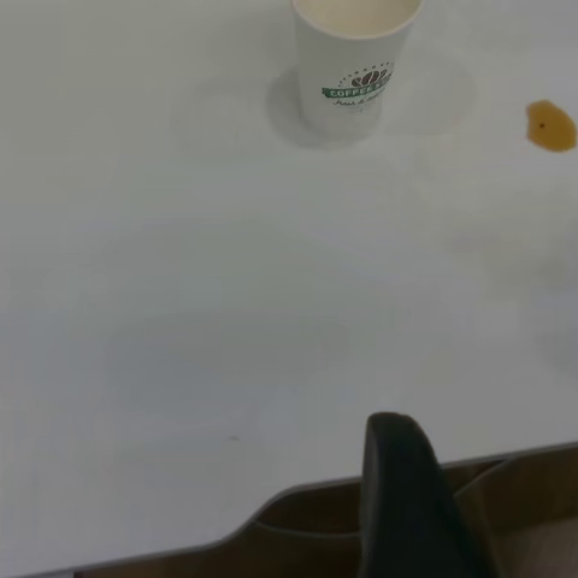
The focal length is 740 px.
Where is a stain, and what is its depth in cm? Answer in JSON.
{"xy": [552, 129], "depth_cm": 57.9}
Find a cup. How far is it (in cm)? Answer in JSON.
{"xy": [348, 53], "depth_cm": 48.1}
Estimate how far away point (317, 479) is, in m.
0.46
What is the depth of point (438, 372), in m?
0.49
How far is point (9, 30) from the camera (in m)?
0.64
